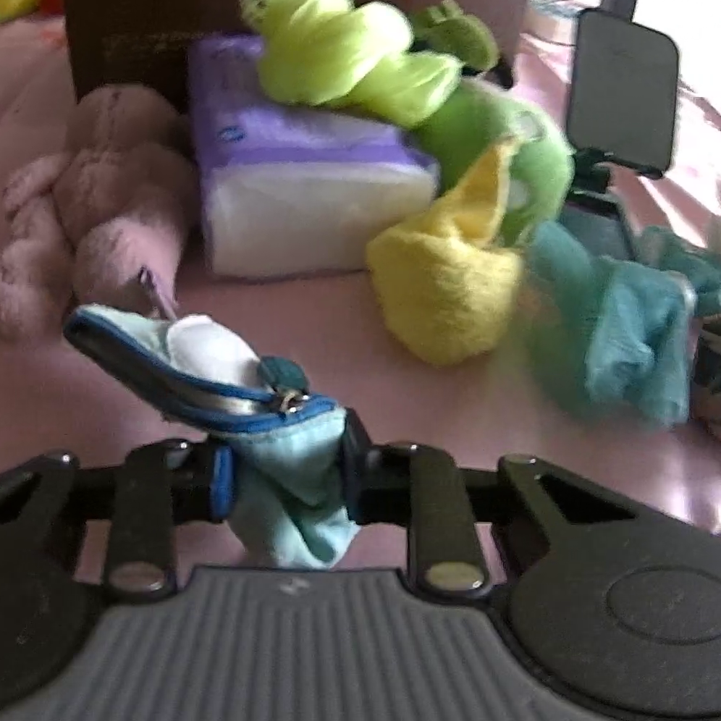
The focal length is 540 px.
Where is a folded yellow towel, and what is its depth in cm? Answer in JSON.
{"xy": [449, 279], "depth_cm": 18.8}
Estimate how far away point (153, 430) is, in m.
0.177
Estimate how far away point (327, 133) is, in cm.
21.4
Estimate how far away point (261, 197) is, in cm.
20.8
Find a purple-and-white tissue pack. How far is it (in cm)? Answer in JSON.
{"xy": [311, 184], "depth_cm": 20.9}
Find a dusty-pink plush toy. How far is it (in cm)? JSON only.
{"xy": [101, 199], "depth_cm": 21.1}
